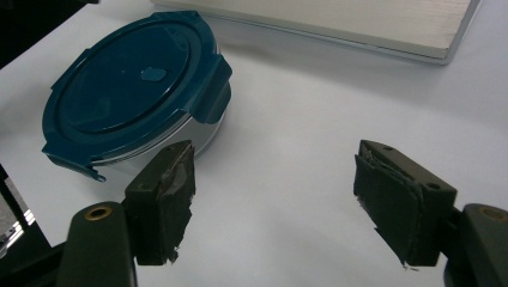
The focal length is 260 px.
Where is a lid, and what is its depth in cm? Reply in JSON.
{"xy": [143, 81], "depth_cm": 18.6}
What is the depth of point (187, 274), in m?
0.176
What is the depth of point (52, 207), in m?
0.241
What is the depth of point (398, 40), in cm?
21.1
